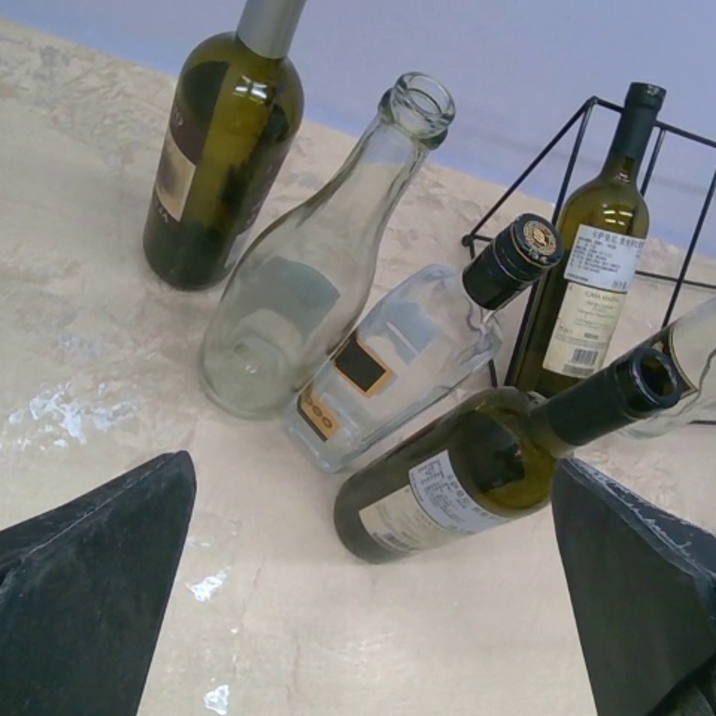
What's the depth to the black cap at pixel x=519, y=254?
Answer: about 30.3cm
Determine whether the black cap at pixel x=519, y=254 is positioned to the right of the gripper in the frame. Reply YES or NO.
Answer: YES
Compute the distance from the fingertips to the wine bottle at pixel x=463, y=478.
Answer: about 20.7cm
